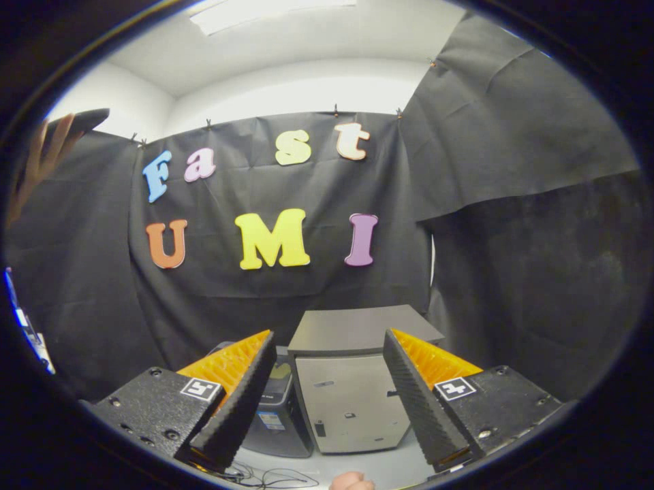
Work out which of the spot at pixel (274, 145) and the spot at pixel (488, 148) is closer to the camera.
Answer: spot at pixel (488, 148)
Distance of the spot at pixel (287, 197) from the lens? Use inches. Just the number.
Answer: 42.1
Determine the distance from the spot at pixel (360, 213) to the spot at pixel (323, 274). Use inches. Just the number.
Answer: 15.8
If I'm looking through this camera, how far away is the spot at pixel (488, 198)? Use inches. Just the number.
Answer: 18.9
